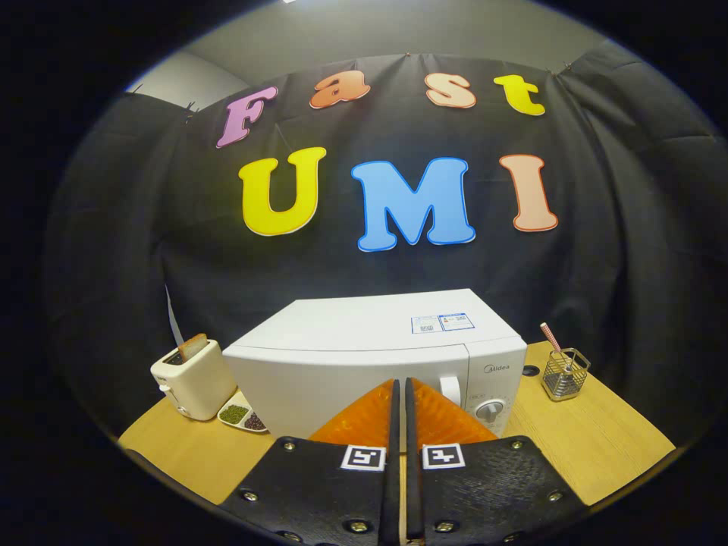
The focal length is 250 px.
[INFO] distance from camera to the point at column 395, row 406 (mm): 104
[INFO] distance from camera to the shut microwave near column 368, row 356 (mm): 238
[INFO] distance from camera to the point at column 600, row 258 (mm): 509
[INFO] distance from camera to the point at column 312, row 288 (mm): 759
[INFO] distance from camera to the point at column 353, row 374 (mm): 232
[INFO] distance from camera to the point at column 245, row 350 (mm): 271
